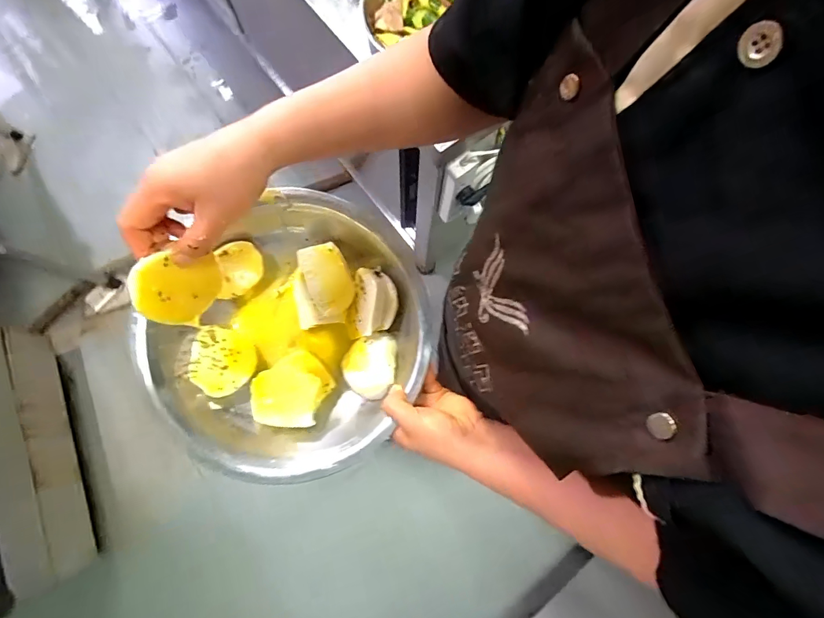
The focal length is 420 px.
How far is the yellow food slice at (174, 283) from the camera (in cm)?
32.7
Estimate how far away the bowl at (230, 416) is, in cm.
43.3
